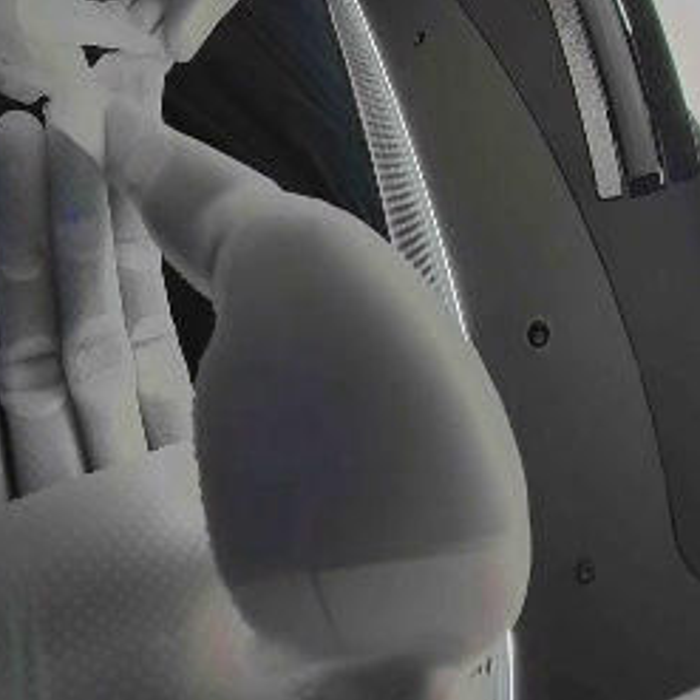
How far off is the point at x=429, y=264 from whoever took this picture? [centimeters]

153.5

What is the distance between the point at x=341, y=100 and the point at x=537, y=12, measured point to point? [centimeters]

99.5

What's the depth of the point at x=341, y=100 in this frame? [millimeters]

1727

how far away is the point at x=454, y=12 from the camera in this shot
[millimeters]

1660

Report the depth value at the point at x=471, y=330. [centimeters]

143.1

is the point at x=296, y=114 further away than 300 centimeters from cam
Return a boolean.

false

